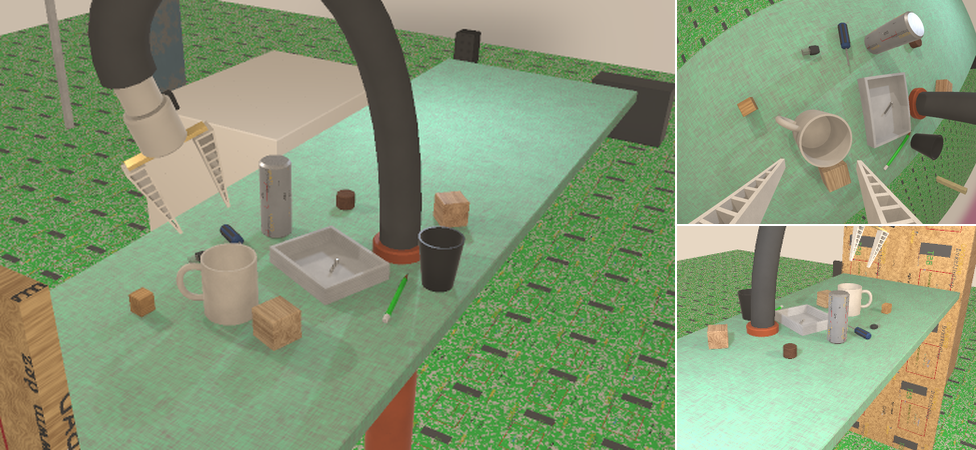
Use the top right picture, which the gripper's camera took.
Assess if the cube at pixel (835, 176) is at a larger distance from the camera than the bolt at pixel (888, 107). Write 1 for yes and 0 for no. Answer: 0
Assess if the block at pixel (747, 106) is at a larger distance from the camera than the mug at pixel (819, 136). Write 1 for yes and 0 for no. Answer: 0
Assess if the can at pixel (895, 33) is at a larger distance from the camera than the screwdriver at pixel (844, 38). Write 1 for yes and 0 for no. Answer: 0
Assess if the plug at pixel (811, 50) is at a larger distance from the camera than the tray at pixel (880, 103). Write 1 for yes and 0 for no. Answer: 0
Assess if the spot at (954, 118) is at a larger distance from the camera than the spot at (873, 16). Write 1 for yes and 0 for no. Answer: 0
